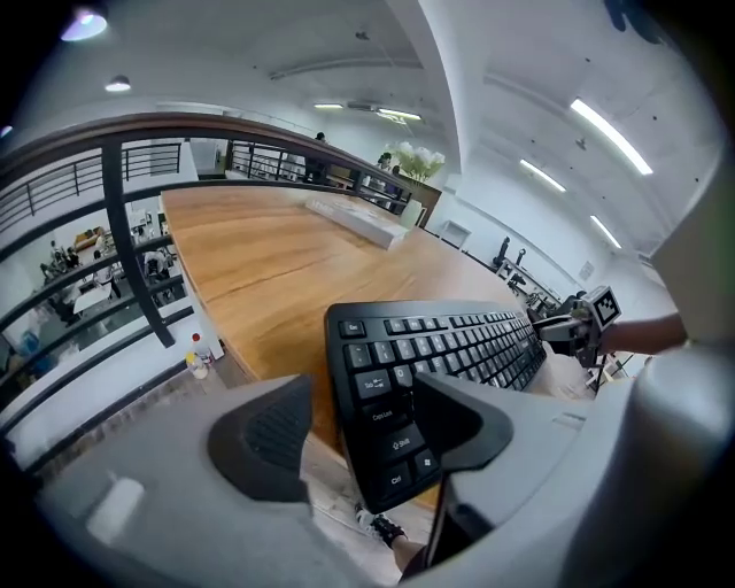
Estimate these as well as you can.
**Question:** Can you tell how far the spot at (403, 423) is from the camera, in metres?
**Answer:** 0.107 m

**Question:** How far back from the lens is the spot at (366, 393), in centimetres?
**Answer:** 9.7 cm

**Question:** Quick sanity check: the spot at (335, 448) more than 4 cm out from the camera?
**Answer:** yep

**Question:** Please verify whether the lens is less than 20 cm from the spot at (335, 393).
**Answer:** yep

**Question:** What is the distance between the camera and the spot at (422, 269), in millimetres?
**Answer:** 400 mm

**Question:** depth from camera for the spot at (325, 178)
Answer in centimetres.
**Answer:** 282.7 cm

